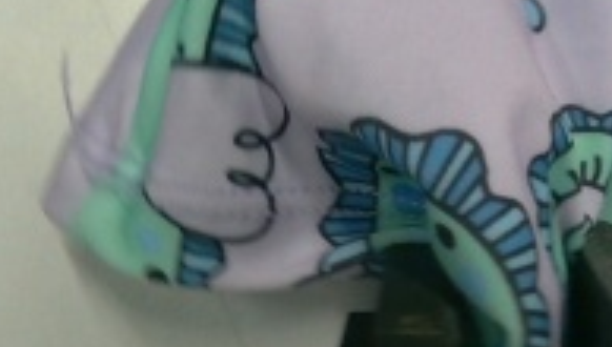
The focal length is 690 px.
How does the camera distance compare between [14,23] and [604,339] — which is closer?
[604,339]

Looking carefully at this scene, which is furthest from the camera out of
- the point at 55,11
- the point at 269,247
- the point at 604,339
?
the point at 55,11

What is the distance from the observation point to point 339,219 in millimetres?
94

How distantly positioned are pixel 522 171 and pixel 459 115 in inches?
0.39

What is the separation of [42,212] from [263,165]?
0.179ft

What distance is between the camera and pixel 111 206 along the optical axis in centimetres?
10.1

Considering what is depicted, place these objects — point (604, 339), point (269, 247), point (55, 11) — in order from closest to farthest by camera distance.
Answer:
point (604, 339) → point (269, 247) → point (55, 11)

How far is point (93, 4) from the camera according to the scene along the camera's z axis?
145mm

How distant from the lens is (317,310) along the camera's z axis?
102mm

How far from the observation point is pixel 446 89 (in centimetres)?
8.1

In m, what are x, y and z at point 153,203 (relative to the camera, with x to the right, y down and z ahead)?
(-0.020, 0.004, 0.098)

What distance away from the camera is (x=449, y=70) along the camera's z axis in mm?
82

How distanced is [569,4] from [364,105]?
0.034 meters

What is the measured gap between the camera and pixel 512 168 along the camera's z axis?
78 millimetres

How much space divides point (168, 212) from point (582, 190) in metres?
0.055

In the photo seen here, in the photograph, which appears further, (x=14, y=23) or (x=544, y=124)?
(x=14, y=23)

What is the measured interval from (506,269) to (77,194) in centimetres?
6.1

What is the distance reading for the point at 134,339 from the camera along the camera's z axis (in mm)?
121

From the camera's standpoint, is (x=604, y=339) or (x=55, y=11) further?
(x=55, y=11)

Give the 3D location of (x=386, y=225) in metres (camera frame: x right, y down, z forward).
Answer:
(0.011, 0.007, 0.094)

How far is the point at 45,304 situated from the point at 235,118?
5.5 centimetres

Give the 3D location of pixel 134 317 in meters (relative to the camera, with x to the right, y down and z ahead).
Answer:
(-0.028, 0.025, 0.123)

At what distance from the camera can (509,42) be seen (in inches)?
3.29
